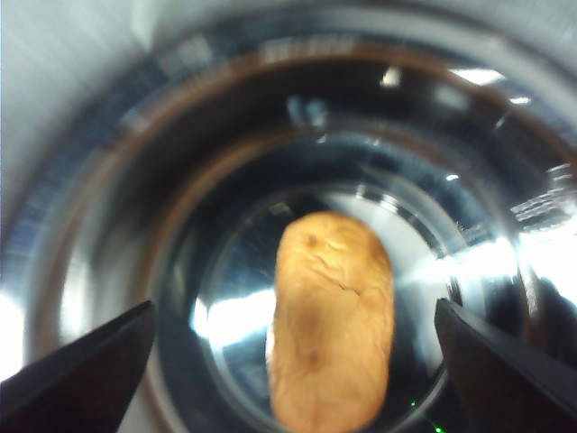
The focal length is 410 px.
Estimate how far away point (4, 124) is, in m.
0.285
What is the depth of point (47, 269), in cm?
14.6
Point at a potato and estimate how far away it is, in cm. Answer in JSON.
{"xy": [332, 317], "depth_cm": 14.8}
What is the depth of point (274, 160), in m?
0.201
